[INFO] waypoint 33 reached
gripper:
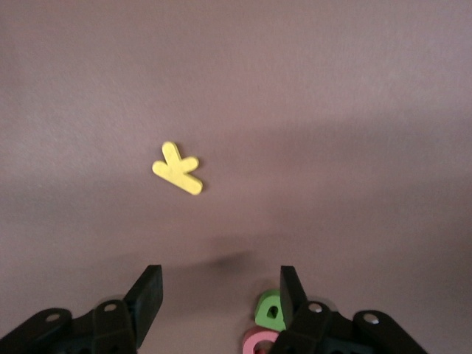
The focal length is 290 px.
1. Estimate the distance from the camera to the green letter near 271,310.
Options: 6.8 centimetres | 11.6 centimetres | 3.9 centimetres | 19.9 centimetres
19.9 centimetres
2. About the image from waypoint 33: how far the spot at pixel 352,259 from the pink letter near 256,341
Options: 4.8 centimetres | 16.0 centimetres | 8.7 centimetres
8.7 centimetres
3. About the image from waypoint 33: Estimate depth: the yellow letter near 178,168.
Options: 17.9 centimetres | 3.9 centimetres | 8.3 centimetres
17.9 centimetres
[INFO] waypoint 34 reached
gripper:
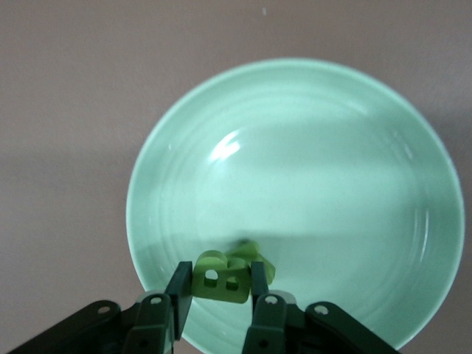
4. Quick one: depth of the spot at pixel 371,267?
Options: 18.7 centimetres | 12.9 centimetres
18.7 centimetres
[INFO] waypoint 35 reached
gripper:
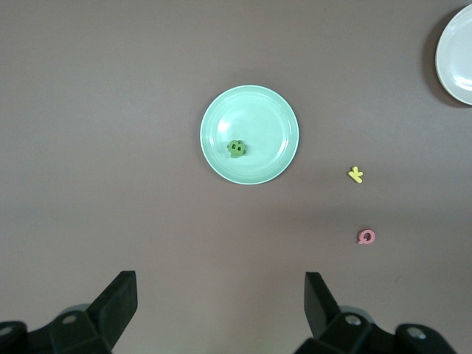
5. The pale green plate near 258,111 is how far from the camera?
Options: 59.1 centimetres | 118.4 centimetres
59.1 centimetres
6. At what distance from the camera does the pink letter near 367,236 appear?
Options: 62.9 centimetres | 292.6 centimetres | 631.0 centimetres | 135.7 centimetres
62.9 centimetres
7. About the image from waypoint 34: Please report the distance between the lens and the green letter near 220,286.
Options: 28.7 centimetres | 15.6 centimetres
15.6 centimetres
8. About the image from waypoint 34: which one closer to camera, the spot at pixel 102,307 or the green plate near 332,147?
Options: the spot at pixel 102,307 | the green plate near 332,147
the spot at pixel 102,307
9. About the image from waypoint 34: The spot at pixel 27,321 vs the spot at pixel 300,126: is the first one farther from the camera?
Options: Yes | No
Yes
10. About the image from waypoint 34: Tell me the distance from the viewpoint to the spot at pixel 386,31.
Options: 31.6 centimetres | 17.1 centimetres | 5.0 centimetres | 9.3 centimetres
17.1 centimetres
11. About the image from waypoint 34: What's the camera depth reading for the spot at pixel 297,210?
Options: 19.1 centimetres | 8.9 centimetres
19.1 centimetres
